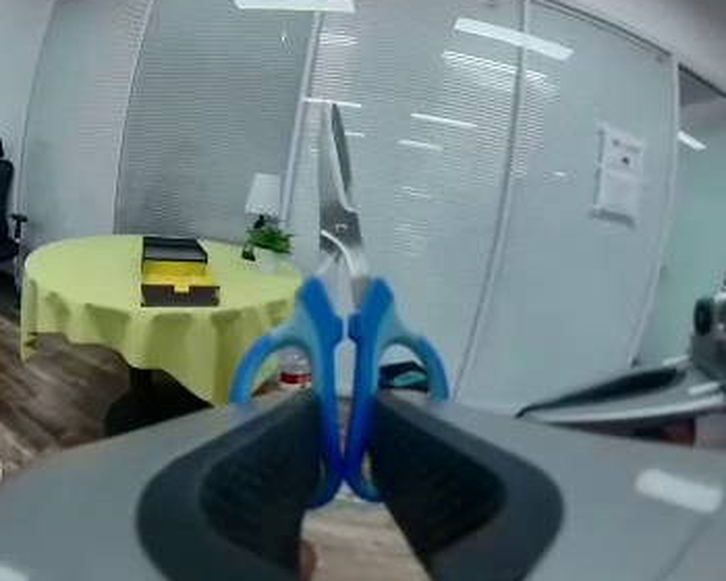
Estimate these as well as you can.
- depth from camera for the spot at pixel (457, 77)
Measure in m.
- 1.320 meters
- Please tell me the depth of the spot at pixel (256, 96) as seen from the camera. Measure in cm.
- 135.2 centimeters
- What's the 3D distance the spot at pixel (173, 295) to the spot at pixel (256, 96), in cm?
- 122.6 centimeters
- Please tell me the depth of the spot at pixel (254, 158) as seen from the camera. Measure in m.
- 1.443 meters
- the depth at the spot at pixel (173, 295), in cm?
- 67.1 centimeters
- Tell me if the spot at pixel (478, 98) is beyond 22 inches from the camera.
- Yes
